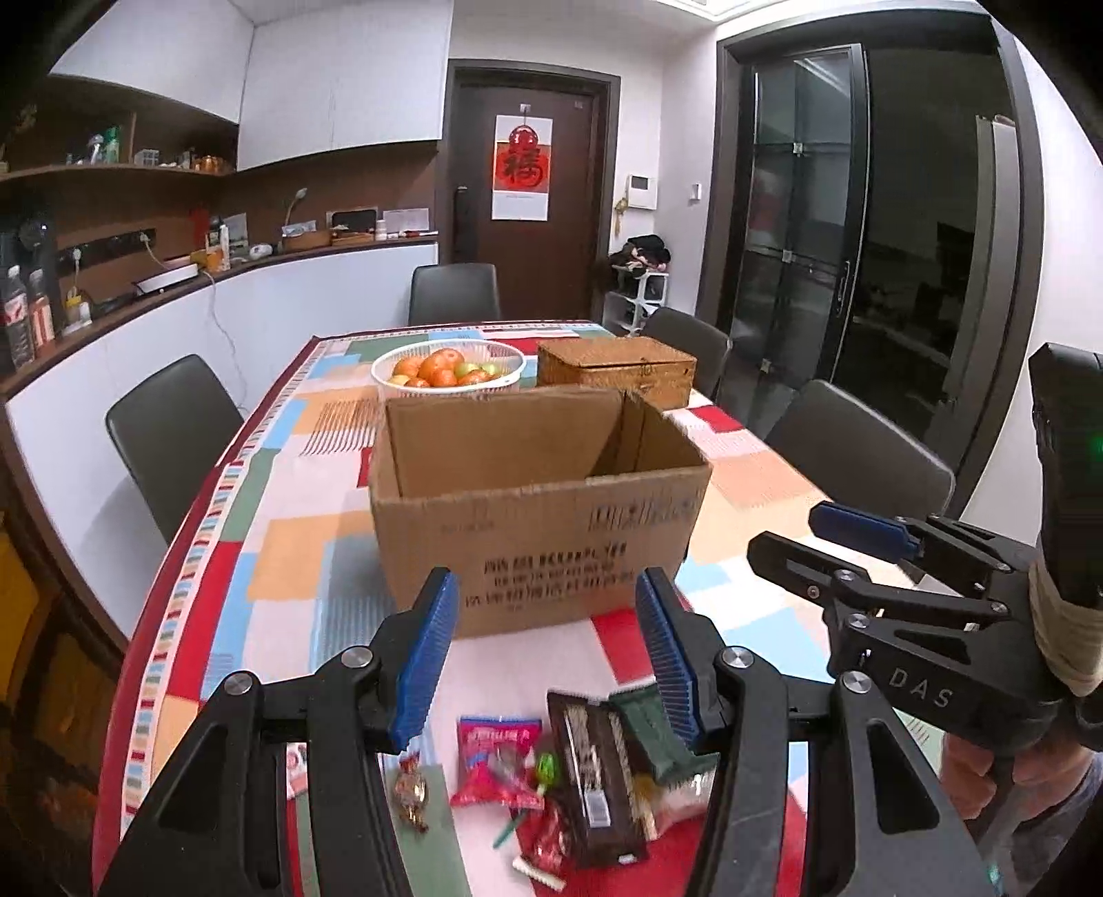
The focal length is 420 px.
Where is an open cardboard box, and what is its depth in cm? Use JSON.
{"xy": [538, 511], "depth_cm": 25.9}
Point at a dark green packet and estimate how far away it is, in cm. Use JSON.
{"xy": [652, 735], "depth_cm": 24.0}
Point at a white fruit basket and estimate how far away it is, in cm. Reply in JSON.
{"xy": [449, 373], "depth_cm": 60.1}
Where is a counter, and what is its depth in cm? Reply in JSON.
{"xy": [331, 257], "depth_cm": 160.2}
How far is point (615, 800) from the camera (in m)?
0.20
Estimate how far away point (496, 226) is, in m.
2.16
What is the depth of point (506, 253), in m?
2.27
